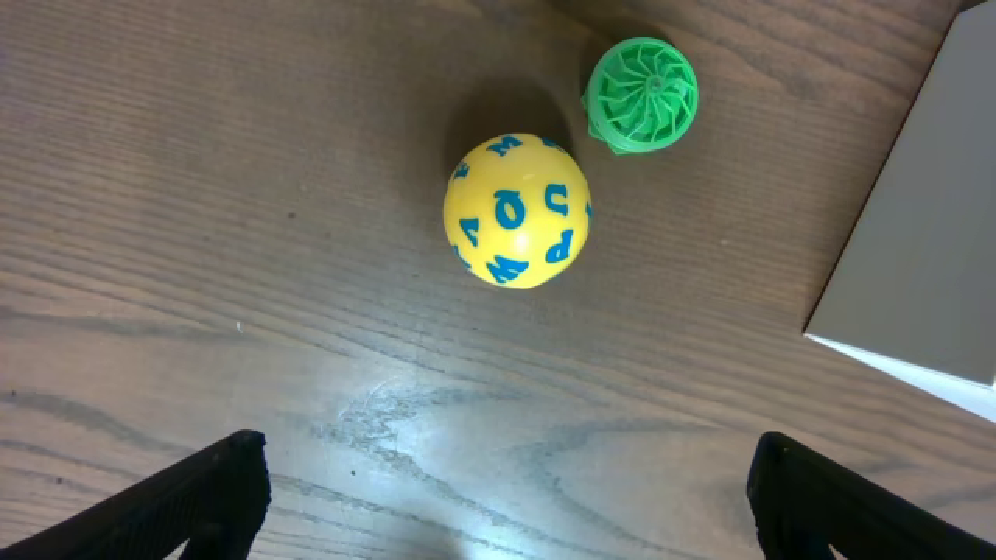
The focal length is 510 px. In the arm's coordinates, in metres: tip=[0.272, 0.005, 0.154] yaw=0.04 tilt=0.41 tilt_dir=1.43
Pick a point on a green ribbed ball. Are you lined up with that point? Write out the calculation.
Green ribbed ball: pixel (641, 95)
Going straight down, the gripper lands at: (474, 328)
Offset right in the image ≈ 0.072 m
Offset up in the image ≈ 0.110 m
Image right, in the arm's axes = (cos(yaw), sin(yaw)) = (cos(0.04), sin(0.04)) = (0.999, 0.040)
Image up, in the arm's axes = (-sin(yaw), cos(yaw)) = (-0.040, 0.999)
Move = offset right * image right + offset up * image up = 0.072 * (0.999, 0.040) + 0.110 * (-0.040, 0.999) = (0.068, 0.113) m
Goal = tip + move = (0.272, 0.005) + (0.068, 0.113) = (0.340, 0.118) m
Length of the move = sqrt(0.068^2 + 0.113^2) = 0.132 m
Lined up (within 0.02 m)? 0.132 >= 0.02, so no
